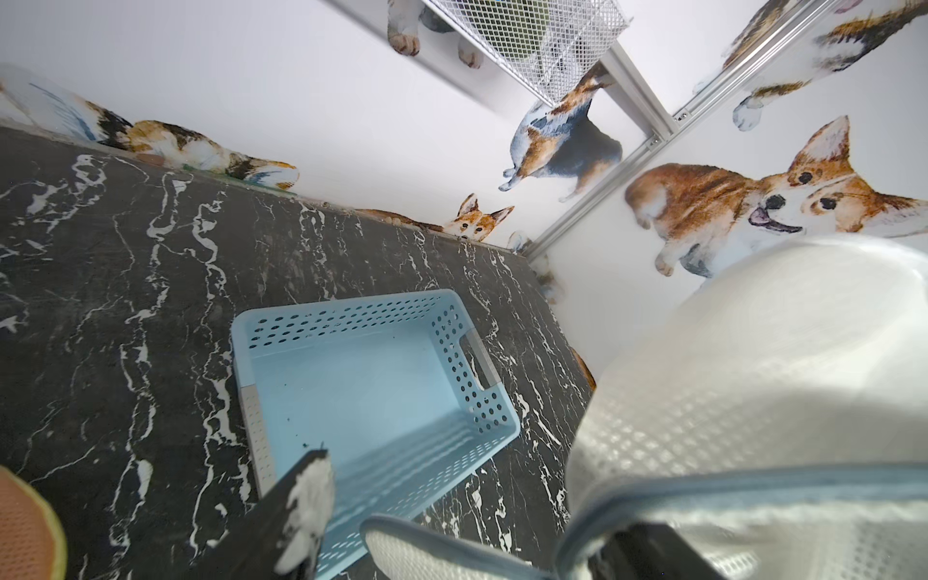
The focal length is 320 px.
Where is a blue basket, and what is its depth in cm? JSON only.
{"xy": [355, 375], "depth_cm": 41.2}
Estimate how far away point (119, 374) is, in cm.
28.3
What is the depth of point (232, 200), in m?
0.443
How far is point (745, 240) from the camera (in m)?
0.607
